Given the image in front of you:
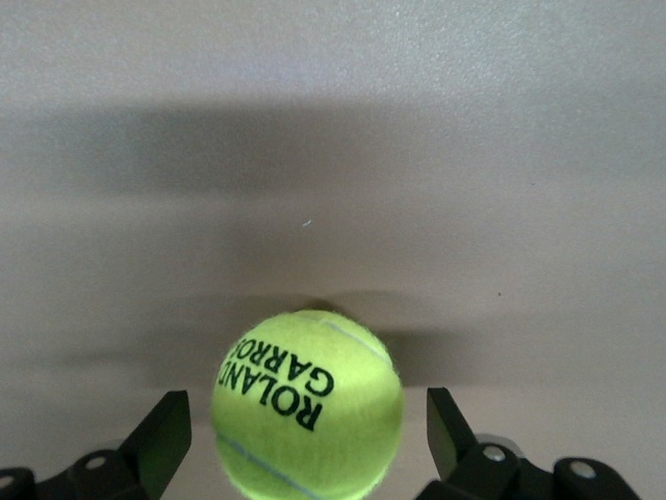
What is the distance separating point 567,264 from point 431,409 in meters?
0.079

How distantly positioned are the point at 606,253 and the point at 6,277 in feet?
0.796

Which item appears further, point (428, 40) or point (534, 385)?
point (534, 385)

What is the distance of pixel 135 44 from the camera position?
0.436 ft

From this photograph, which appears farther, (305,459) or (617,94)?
(617,94)

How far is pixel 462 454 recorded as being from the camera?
4.39 inches

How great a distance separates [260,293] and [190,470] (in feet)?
0.359

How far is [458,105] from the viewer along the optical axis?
138mm

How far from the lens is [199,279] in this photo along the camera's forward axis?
164 millimetres

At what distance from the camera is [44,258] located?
0.162 m

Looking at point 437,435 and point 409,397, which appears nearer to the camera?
point 437,435

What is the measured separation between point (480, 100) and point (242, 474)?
144 mm

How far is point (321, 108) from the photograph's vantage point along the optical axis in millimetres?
139

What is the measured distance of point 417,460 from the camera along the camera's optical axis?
0.198m

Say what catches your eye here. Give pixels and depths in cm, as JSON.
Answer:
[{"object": "ball", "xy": [308, 417], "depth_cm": 11.5}]

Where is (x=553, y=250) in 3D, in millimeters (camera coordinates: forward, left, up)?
(157, -85, 0)

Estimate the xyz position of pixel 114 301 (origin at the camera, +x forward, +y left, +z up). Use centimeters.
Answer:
(16.8, 9.3, -2.1)

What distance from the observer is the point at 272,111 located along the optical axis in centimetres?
14.0
